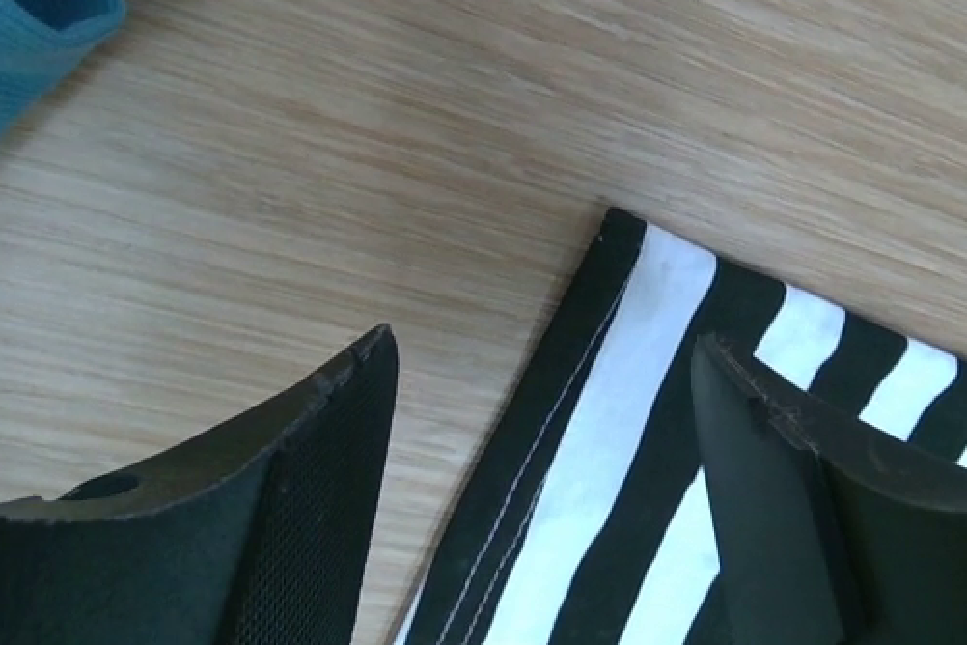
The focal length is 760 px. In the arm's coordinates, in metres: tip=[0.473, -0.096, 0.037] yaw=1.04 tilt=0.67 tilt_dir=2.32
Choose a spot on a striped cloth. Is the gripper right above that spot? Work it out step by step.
Striped cloth: at (572, 597)
Where the gripper would land: (530, 313)
Error right in the picture ≈ 0.011 m
Error up in the picture ≈ -0.078 m
Picture right, in the arm's axes = (cos(yaw), sin(yaw)) = (cos(1.04), sin(1.04)) = (0.506, 0.862)
Picture up, in the arm's axes = (-sin(yaw), cos(yaw)) = (-0.862, 0.506)
Move = error right · picture right + error up · picture up = 0.011 · (0.506, 0.862) + (-0.078) · (-0.862, 0.506) = (0.073, -0.030) m
Target = tip + move = (0.473, -0.096) + (0.073, -0.030) = (0.546, -0.126) m
Distance to move = √(0.073² + (-0.030)²) = 0.079 m
Lined up (within 0.02 m)? 0.079 ≥ 0.02, so no
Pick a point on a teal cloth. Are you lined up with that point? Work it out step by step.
Teal cloth: at (10, 22)
Where the gripper would land: (530, 313)
Error right in the picture ≈ -0.079 m
Error up in the picture ≈ 0.059 m
Picture right, in the arm's axes = (cos(yaw), sin(yaw)) = (cos(1.04), sin(1.04)) = (0.506, 0.862)
Picture up, in the arm's axes = (-sin(yaw), cos(yaw)) = (-0.862, 0.506)
Move = error right · picture right + error up · picture up = -0.079 · (0.506, 0.862) + 0.059 · (-0.862, 0.506) = (-0.091, -0.038) m
Target = tip + move = (0.473, -0.096) + (-0.091, -0.038) = (0.382, -0.134) m
Distance to move = √((-0.091)² + (-0.038)²) = 0.099 m
Lined up (within 0.02 m)? 0.099 ≥ 0.02, so no
